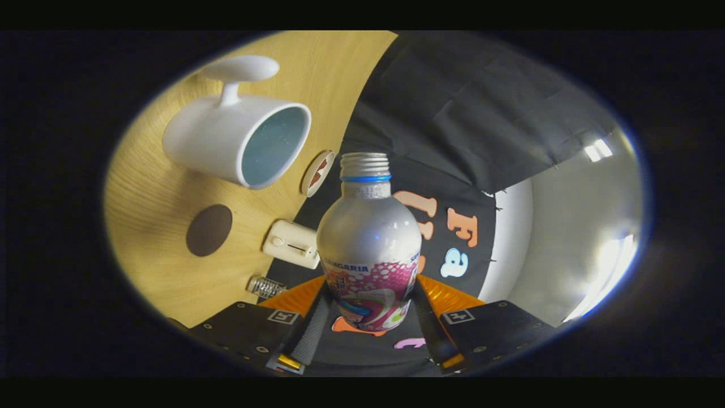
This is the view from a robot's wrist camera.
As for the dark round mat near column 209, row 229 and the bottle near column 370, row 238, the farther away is the dark round mat.
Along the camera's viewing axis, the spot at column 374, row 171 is 9.5 cm out.
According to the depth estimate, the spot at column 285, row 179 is 39.6 cm from the camera.
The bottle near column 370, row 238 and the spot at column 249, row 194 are 26.6 cm apart.
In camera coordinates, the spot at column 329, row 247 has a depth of 9.8 cm.
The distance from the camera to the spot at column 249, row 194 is 26.2 cm.
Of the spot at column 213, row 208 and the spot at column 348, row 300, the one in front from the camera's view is the spot at column 348, row 300.
